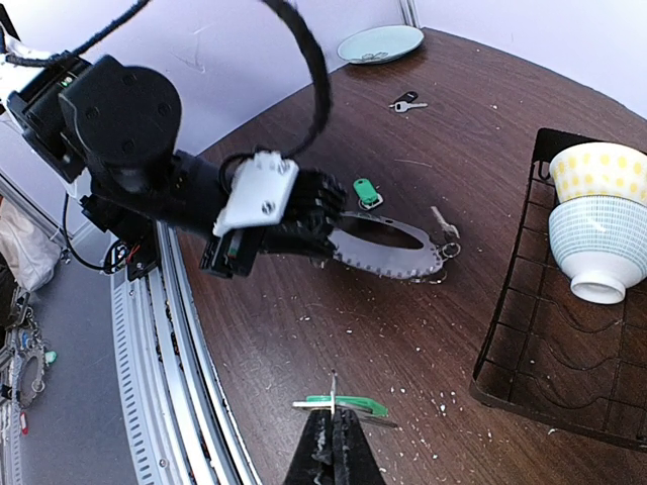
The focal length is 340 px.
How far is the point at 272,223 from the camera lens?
0.617ft

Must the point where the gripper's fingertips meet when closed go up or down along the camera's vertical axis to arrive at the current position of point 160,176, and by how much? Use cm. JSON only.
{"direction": "up", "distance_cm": 9.3}

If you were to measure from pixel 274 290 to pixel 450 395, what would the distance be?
9.02 inches

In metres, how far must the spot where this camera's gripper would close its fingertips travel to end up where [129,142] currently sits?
0.15

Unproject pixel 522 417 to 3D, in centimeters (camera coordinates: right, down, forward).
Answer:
(16.5, 15.1, 23.3)

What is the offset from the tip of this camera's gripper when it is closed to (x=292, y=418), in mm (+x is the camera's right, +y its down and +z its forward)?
(-36, 119, 210)

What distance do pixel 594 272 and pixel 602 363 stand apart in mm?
82

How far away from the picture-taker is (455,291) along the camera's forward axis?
32.4 cm

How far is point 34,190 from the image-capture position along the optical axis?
574mm

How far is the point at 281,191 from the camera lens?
18.6cm

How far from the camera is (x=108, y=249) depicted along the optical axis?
583 mm

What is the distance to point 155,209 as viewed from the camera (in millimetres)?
220

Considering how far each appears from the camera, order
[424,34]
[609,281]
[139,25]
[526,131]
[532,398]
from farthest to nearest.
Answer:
[424,34] → [139,25] → [526,131] → [532,398] → [609,281]

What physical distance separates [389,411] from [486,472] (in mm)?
104

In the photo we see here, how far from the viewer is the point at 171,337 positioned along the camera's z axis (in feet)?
1.34

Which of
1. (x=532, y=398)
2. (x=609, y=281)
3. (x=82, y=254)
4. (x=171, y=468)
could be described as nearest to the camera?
(x=609, y=281)

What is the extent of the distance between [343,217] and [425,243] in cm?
11.9

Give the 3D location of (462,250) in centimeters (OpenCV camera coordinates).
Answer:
(14.3, 1.1, 34.8)

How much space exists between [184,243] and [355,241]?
12.59 inches

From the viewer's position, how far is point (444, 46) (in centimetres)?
61.9

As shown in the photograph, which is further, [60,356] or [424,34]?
[424,34]

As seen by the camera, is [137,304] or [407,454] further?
[137,304]

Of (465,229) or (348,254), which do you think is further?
(465,229)

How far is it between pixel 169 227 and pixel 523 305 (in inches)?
21.01

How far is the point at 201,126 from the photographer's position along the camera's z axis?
702 millimetres

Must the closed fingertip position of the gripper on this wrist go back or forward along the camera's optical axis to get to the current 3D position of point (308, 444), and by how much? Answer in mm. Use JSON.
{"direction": "back", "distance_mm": 20}

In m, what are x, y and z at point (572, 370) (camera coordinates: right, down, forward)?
(0.216, 0.115, 0.236)
